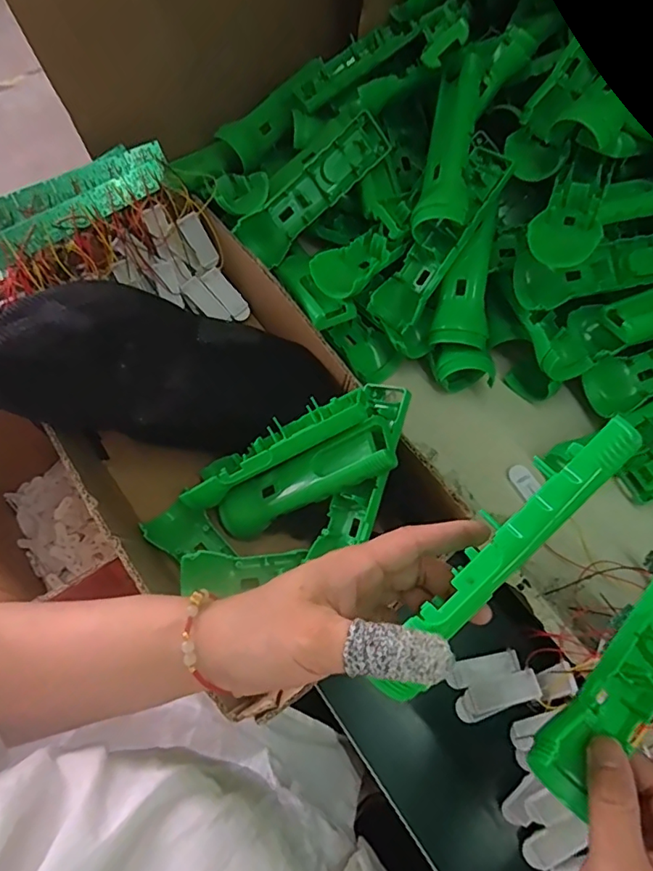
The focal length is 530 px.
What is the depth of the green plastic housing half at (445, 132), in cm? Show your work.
Endpoints: (474, 52), (437, 221)
Real size ≈ 14.3 cm
Apparent size = √((474 − 437)² + (221 − 52)²) = 173 px
Depth = focal length × real size / apparent size = 530 × 14.3 / 173 = 43.8 cm
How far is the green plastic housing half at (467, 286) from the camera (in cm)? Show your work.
Endpoints: (494, 203), (491, 384)
Real size ≈ 16.2 cm
Apparent size = √((494 − 491)² + (384 − 203)²) = 181 px
Depth = focal length × real size / apparent size = 530 × 16.2 / 181 = 47.4 cm
